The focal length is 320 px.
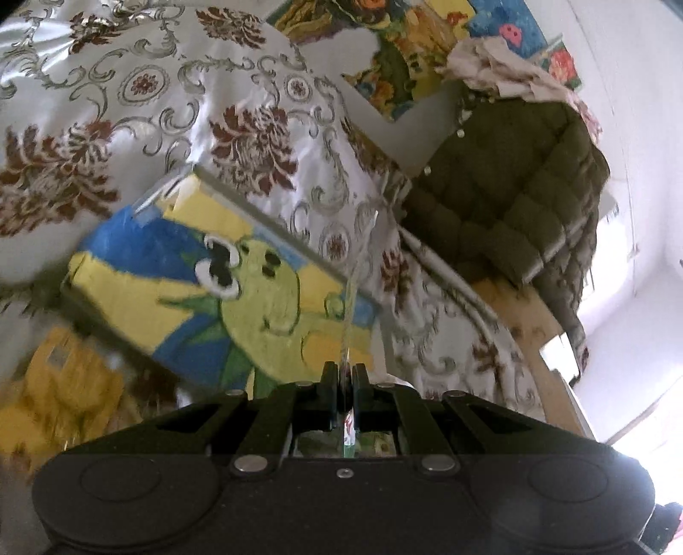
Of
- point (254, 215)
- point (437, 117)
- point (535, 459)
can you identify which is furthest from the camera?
point (437, 117)

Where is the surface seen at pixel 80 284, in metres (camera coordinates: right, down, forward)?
(-0.186, -0.008, 0.166)

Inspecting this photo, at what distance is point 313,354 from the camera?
1.197 ft

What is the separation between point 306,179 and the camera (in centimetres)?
50.0

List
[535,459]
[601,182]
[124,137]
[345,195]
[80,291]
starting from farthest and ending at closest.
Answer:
1. [601,182]
2. [345,195]
3. [124,137]
4. [80,291]
5. [535,459]

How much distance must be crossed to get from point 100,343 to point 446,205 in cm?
76.6

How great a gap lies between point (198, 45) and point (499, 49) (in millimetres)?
837

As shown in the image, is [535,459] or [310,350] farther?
[310,350]

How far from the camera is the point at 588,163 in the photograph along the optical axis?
0.584 meters

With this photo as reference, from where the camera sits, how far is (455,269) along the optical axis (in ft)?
2.383

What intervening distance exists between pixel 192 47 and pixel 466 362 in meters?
0.711

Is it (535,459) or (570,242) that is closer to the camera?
(535,459)

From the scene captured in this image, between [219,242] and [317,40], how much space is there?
771mm

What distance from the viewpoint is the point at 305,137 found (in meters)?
0.504

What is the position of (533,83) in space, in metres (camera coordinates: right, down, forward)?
(0.503, -0.568, 0.603)

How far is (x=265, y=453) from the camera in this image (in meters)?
0.062

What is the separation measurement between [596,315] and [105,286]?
2.968 metres

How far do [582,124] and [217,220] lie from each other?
0.904 m

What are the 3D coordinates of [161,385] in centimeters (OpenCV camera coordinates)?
(-13.5, 6.6, 19.9)

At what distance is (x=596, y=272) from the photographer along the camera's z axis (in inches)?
58.16

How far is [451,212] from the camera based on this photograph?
746 millimetres

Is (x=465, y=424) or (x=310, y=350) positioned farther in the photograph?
(x=310, y=350)

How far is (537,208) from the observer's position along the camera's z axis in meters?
0.604
